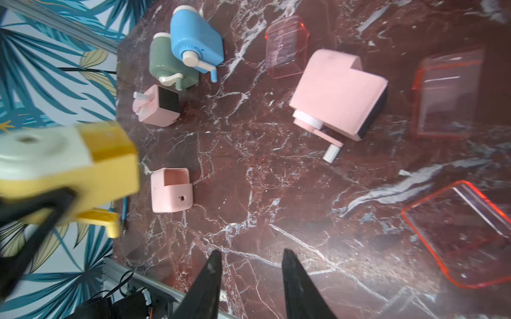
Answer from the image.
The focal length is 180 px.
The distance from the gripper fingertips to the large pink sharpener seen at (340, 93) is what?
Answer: approx. 0.154 m
